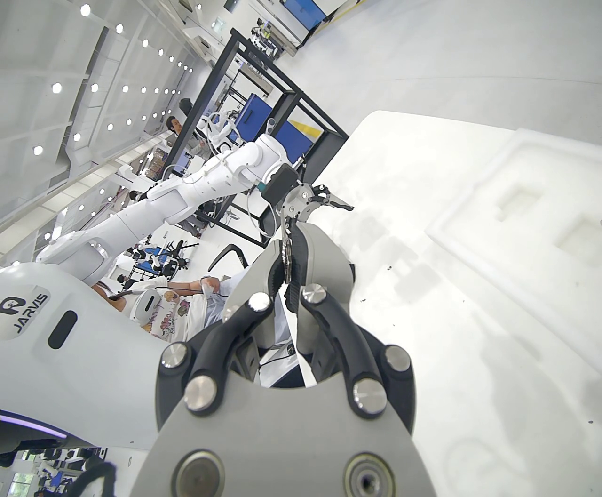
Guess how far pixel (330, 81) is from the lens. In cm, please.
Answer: Roughly 285.0 centimetres
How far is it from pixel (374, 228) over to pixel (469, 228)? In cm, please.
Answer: Roughly 20.5 centimetres
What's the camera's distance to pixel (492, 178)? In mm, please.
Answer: Roughly 317 millimetres
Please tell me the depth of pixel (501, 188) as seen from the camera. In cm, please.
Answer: Roughly 30.2 centimetres
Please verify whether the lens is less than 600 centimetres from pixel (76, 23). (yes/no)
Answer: Yes
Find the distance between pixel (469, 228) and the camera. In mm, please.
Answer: Roughly 313 millimetres
